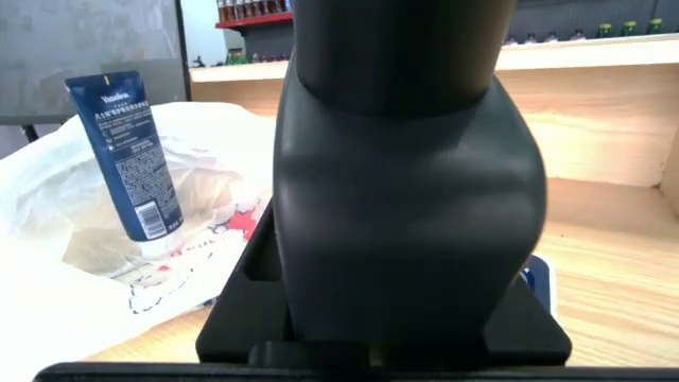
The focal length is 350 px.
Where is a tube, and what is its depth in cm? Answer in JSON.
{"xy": [127, 158], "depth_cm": 33.0}
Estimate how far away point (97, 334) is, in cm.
25.8
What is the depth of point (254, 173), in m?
0.42
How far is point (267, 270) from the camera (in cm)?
8.9
